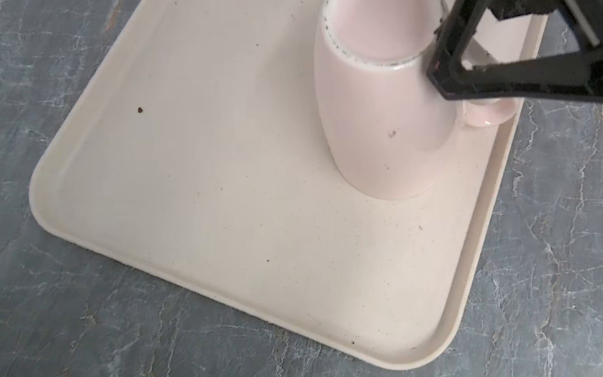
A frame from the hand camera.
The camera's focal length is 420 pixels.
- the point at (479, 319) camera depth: 0.22 m.
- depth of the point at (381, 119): 0.19 m.
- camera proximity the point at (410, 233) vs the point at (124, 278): The point at (410, 233).
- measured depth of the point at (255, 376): 0.24 m.
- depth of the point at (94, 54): 0.35 m.
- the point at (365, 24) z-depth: 0.19 m.
